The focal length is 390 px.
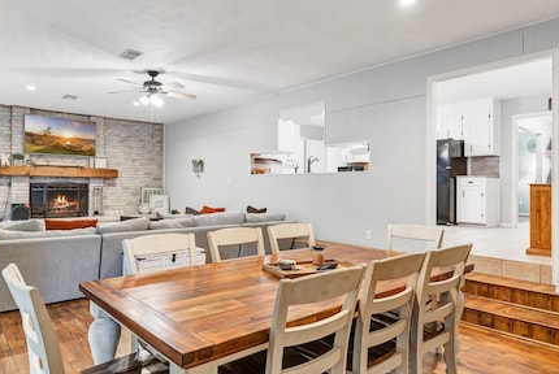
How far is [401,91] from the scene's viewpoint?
4.77m

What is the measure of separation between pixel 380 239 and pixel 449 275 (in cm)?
272

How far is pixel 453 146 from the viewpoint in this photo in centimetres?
737

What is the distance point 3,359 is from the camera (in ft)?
8.77

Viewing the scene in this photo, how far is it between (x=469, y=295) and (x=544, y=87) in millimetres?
4352

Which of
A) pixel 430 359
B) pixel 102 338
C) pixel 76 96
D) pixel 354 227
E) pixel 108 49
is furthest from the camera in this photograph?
pixel 76 96

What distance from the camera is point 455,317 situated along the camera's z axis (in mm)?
2277

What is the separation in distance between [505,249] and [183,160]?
638 centimetres

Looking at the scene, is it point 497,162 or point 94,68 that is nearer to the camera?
point 94,68

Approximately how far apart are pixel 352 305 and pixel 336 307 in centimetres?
10

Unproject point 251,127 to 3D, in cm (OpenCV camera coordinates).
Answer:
(-52, -107, 689)

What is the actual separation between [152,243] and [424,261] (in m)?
1.43

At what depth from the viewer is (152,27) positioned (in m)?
3.61

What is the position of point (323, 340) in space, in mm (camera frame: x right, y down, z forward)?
(216, 781, 2013)

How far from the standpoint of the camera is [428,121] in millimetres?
4524

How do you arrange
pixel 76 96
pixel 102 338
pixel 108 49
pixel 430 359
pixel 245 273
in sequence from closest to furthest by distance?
1. pixel 102 338
2. pixel 245 273
3. pixel 430 359
4. pixel 108 49
5. pixel 76 96

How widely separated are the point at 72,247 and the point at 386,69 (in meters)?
4.18

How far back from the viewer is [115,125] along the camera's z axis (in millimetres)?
8647

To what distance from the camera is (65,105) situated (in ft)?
23.8

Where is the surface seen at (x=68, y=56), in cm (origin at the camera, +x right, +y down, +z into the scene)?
(-248, -153, 436)

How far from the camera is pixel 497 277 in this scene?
13.3ft

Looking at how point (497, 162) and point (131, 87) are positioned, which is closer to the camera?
point (131, 87)

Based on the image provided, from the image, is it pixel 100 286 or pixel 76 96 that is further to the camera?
pixel 76 96
